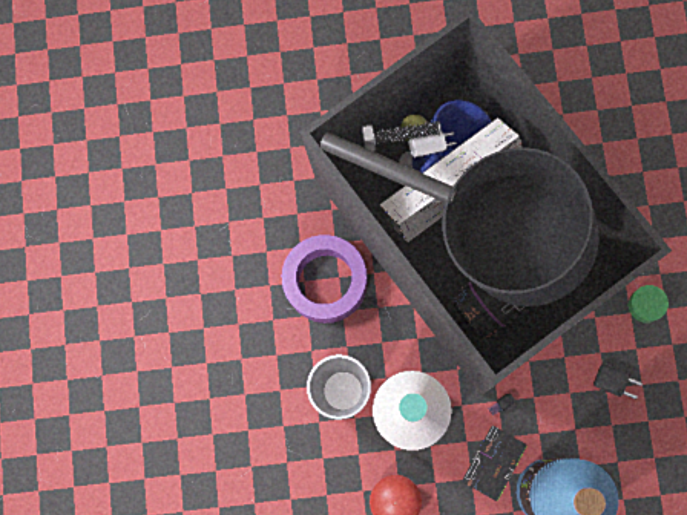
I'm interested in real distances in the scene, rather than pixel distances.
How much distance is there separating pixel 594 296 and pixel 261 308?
456mm

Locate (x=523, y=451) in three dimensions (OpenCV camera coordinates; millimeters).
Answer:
(240, 259, 1375)

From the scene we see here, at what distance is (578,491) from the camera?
42.29 inches

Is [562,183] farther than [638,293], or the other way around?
[638,293]

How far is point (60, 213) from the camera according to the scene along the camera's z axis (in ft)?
4.844

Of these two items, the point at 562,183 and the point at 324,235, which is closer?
the point at 562,183

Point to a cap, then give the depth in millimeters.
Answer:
[647,304], 1378 millimeters

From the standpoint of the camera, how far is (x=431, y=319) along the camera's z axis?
1.310 metres

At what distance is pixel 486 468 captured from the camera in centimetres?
137.4

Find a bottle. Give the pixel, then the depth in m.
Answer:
(411, 410), 1.088 m

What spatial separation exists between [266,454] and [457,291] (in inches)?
13.33

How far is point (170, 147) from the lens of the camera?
1485 millimetres

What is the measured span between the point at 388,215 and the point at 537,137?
226mm

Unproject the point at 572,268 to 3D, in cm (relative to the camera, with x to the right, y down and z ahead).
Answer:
(25.3, 1.3, 113.6)

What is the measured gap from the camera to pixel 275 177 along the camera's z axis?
1.467m

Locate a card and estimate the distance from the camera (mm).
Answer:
[494,463], 1374 mm

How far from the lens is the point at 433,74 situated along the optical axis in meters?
1.367

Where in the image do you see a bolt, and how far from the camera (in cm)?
(397, 134), 128.7 cm

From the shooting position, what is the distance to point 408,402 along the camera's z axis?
1089 mm

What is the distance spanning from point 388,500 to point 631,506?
323mm
